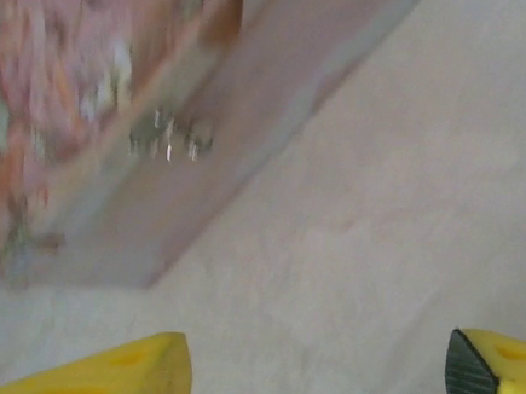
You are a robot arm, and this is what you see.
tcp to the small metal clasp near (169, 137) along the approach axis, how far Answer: about 11.3 centimetres
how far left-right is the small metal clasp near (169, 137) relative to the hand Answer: left by 6.0 centimetres
